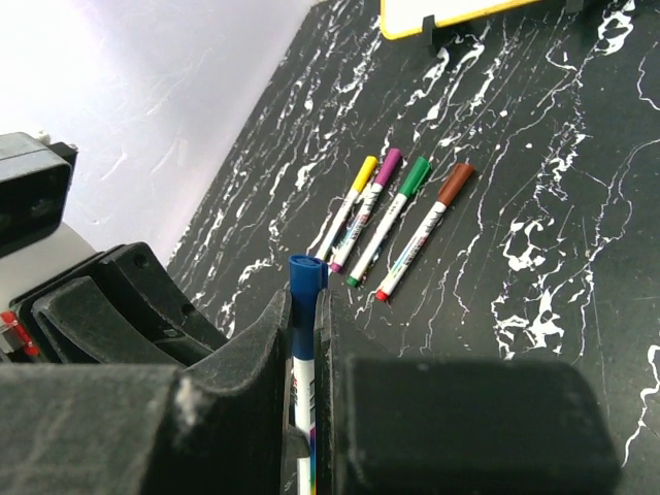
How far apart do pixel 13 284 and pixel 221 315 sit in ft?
1.210

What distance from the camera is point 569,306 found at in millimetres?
259

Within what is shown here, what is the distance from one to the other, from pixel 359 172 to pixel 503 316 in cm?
23.7

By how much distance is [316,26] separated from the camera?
711mm

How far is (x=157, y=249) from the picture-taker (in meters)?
0.718

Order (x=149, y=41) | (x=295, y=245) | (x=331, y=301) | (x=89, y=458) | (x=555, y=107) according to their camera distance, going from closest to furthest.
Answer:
1. (x=89, y=458)
2. (x=331, y=301)
3. (x=555, y=107)
4. (x=295, y=245)
5. (x=149, y=41)

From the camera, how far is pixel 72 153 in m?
0.169

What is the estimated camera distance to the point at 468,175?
35.0 cm

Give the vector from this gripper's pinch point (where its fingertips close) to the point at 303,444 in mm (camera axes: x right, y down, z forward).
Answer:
(-3, 65, 22)

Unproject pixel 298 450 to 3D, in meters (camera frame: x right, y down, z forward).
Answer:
(-0.014, 0.085, 0.172)

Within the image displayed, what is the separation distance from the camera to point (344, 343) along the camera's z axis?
0.091 meters

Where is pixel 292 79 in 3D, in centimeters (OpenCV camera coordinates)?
(-6.5, -28.9, 68.3)

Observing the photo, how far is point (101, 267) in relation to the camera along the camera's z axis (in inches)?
7.09

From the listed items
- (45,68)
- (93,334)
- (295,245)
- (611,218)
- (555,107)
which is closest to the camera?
(93,334)

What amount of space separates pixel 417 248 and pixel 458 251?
36 millimetres

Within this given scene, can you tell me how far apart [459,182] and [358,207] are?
11.9 centimetres

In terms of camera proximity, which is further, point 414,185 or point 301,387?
point 414,185

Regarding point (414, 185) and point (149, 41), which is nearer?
point (414, 185)

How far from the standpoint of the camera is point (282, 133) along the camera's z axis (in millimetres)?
622

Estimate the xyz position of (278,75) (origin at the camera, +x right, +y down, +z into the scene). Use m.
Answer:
(-0.093, -0.315, 0.726)

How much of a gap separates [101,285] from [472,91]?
1.201 feet

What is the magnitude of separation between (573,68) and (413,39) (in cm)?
22.4

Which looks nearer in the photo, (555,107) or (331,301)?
(331,301)

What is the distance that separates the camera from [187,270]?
0.643 metres

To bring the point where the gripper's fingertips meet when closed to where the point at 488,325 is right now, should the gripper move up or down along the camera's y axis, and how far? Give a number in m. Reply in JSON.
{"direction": "down", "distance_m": 0.036}

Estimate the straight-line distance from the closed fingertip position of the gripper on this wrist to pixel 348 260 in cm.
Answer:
26.4

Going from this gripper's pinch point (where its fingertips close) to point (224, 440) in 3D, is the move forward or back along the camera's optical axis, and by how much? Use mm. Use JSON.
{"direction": "back", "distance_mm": 100}
